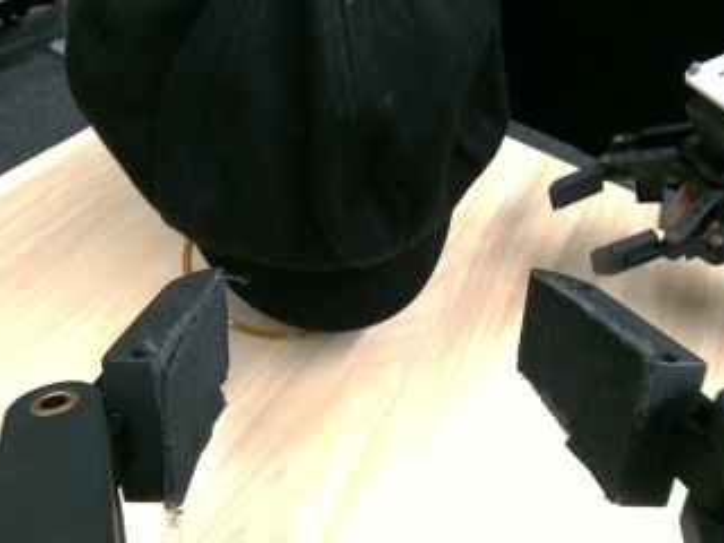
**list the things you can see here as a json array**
["black cap", "light wood table", "yellowish-brown curved rim or loop under the cap", "black gripper jaws", "another black robotic gripper on the right"]

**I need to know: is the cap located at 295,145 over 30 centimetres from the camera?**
Nope.

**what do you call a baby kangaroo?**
a joey

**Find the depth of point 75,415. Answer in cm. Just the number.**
5.9

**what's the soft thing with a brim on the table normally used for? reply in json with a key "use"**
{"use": "wearing on the head"}

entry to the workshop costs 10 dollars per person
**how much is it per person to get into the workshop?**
10 dollars

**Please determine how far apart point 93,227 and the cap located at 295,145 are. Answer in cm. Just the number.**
26.8

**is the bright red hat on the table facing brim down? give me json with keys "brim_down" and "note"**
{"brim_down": true, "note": "the hat is black, not bright red"}

